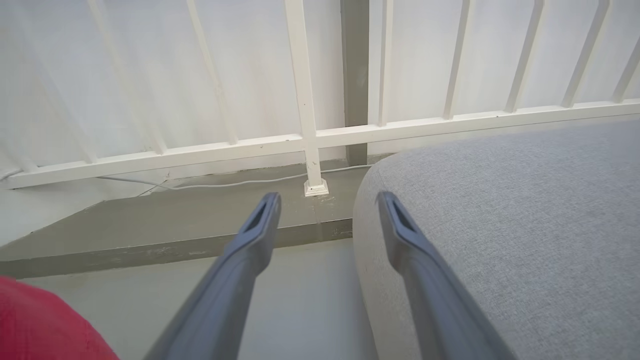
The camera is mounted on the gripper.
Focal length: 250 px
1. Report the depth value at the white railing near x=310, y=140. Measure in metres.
The white railing near x=310, y=140 sits about 0.654 metres away.
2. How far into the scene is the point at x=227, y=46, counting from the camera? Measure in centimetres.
I'd say 73.1 centimetres.
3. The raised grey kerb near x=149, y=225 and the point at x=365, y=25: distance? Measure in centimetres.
It's about 83.2 centimetres.
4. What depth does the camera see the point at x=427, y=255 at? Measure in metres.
Its depth is about 0.075 metres.
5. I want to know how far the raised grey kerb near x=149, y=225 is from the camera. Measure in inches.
27.1 inches from the camera.
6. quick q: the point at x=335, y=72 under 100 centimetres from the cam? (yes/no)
yes
